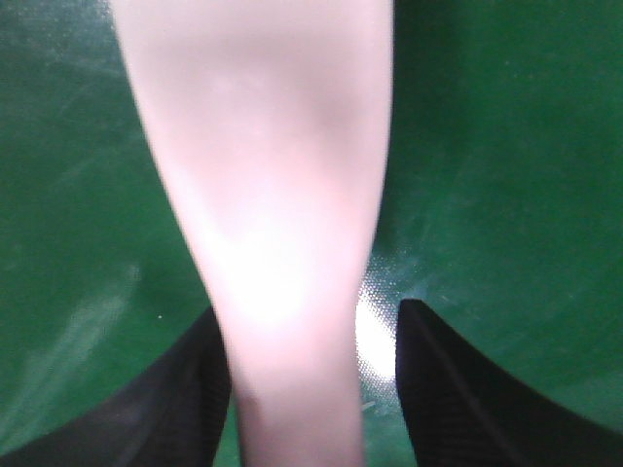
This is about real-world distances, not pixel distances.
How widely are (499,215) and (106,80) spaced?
117mm

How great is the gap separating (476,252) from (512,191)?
0.072 ft

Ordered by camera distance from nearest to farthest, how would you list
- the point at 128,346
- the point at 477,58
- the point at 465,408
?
1. the point at 465,408
2. the point at 477,58
3. the point at 128,346

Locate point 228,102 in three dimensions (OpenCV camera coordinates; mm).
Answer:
(-14, -19, 78)

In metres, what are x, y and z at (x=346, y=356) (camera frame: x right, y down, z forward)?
(0.007, 0.029, 0.099)

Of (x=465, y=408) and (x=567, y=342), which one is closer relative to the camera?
(x=465, y=408)

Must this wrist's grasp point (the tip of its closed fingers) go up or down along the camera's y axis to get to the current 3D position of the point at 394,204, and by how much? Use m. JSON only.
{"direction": "up", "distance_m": 0.034}

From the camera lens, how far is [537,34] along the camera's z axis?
0.410ft

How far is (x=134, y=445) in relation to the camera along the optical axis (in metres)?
0.06

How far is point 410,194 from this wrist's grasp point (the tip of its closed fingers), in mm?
53

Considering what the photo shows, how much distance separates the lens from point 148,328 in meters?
0.16

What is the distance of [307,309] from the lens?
9.1 cm

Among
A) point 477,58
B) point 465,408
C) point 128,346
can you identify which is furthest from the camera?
point 128,346

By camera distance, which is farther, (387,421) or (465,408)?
(387,421)

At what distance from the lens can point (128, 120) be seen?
0.433 feet

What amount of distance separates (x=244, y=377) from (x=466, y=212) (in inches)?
3.31

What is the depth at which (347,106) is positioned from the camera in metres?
0.08

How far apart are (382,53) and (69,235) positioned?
11.2 centimetres

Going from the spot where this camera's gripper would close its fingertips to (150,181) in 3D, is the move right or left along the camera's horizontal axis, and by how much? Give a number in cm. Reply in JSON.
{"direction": "left", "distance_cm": 4.7}

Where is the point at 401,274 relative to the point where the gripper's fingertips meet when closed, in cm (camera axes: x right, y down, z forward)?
(2.9, -1.2, 3.4)

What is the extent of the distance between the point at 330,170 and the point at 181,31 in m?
0.03

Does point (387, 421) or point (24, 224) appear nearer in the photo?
point (24, 224)

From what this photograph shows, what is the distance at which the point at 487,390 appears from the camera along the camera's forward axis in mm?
79

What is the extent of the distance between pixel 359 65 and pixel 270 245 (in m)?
0.04

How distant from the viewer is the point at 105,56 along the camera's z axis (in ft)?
0.41

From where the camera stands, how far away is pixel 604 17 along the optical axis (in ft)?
0.40

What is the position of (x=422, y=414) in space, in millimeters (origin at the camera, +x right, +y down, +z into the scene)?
(23, 41, 100)
